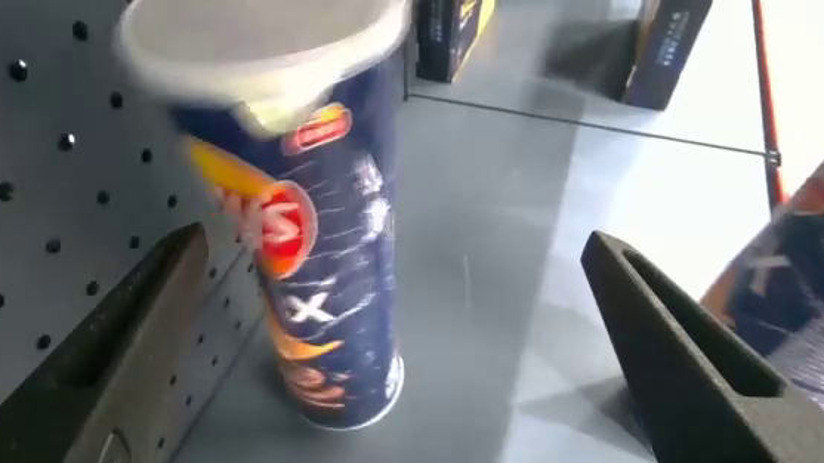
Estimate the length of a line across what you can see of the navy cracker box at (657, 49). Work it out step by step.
Physical size ≈ 3.8 cm
Edge pixels: (637, 44), (688, 57)
Apparent size = √((688 - 637)² + (57 - 44)²) = 53 px
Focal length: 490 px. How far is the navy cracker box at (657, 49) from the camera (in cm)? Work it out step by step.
Depth = focal length × physical size / apparent size = 490 × 3.8 / 53 = 35.1 cm
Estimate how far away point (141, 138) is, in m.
0.180
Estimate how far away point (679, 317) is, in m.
0.094
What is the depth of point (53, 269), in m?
0.161
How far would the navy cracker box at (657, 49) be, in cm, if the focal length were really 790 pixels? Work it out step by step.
Depth = focal length × physical size / apparent size = 790 × 3.8 / 53 = 56.6 cm
